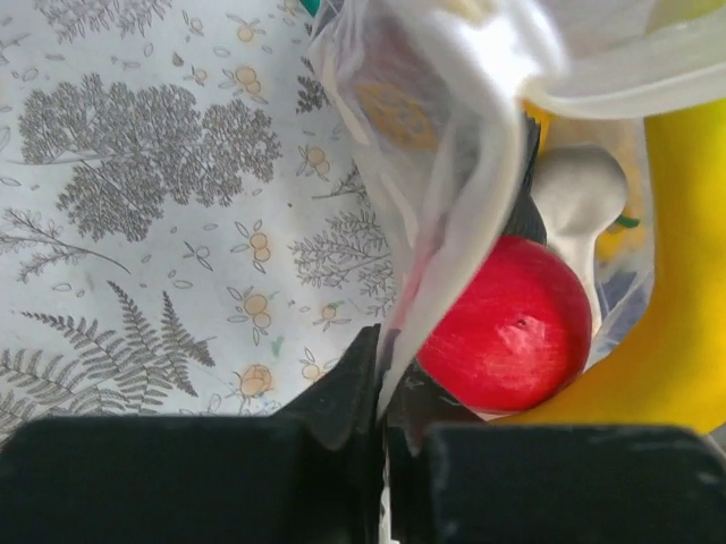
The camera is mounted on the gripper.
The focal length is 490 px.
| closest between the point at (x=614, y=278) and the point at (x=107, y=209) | the point at (x=107, y=209) |
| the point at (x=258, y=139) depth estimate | 287mm |
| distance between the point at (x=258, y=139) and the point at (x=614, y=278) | 254mm |
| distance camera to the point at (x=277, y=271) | 289mm |
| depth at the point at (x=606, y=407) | 166mm |
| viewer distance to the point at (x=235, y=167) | 284mm |
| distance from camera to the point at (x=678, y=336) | 154mm |
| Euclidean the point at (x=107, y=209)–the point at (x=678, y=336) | 273mm |
